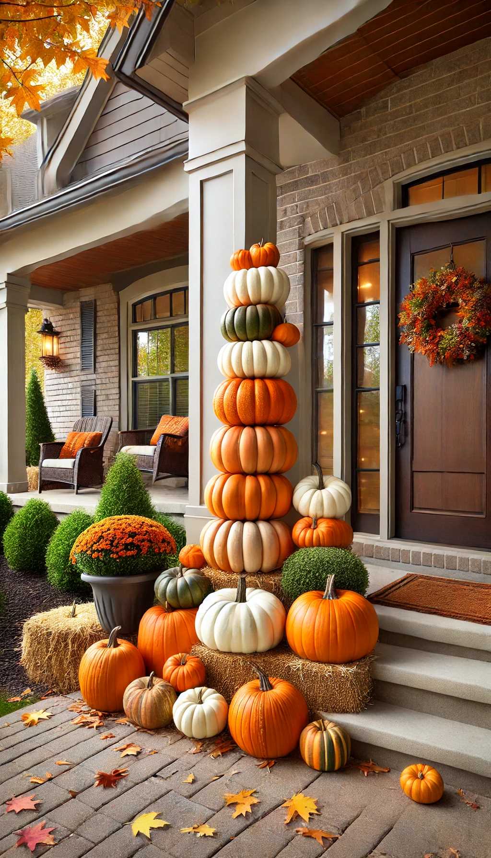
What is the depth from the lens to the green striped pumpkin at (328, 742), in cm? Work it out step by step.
Edges: (323, 718), (323, 772)
Physical size across the line of sight ≈ 20.8 cm
Size in pixels = 772 - 718 = 54 px
Focal length ≈ 580 px
Distance = focal length · physical size / size in pixels = 580 · 20.8 / 54 = 223.4 cm
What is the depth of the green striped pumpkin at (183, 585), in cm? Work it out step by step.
Edges: (153, 587), (212, 587)
Physical size across the line of sight ≈ 29.9 cm
Size in pixels = 212 - 153 = 59 px
Distance = focal length · physical size / size in pixels = 580 · 29.9 / 59 = 293.9 cm
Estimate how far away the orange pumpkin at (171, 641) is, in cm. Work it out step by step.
Edges: (158, 605), (158, 676)
Physical size across the line of sight ≈ 35.6 cm
Size in pixels = 676 - 605 = 71 px
Distance = focal length · physical size / size in pixels = 580 · 35.6 / 71 = 290.8 cm
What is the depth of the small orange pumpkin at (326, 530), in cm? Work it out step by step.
Edges: (291, 532), (353, 532)
Physical size across the line of sight ≈ 30.8 cm
Size in pixels = 353 - 291 = 62 px
Distance = focal length · physical size / size in pixels = 580 · 30.8 / 62 = 288.1 cm
